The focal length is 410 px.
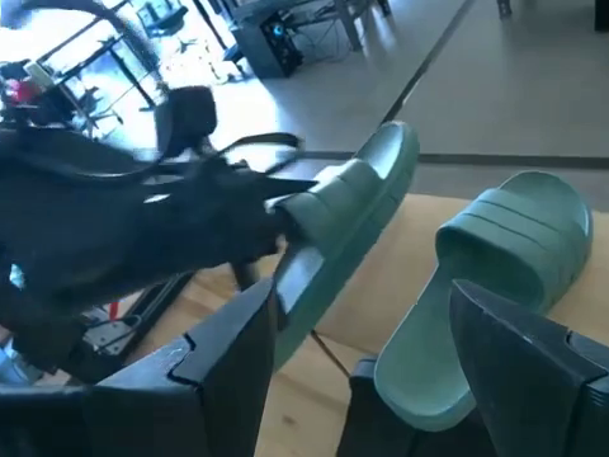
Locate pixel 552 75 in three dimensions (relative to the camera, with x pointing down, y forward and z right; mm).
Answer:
(-825, 2113, 1337)

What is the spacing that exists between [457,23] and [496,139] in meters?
1.541

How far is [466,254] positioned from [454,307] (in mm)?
282

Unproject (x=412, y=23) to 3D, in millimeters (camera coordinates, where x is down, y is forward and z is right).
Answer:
(-1713, 3374, 909)

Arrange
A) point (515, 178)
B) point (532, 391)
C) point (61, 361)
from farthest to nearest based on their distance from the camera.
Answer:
point (61, 361) → point (515, 178) → point (532, 391)

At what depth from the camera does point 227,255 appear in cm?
28.2

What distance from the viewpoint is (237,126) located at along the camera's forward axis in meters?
3.471

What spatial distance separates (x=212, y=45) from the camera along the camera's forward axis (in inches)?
175.40

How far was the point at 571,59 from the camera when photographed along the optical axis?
213.8 cm

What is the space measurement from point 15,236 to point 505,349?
0.252 meters

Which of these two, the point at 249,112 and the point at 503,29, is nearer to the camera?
the point at 503,29

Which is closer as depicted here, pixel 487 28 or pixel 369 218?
pixel 369 218

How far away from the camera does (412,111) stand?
2.475 metres

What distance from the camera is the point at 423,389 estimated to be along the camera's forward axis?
0.305m

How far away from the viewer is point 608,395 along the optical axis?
5.2 cm

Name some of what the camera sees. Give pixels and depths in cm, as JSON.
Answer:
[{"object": "slide", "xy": [349, 208], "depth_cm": 30.8}]

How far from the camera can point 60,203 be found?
238 millimetres

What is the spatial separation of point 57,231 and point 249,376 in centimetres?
21.0
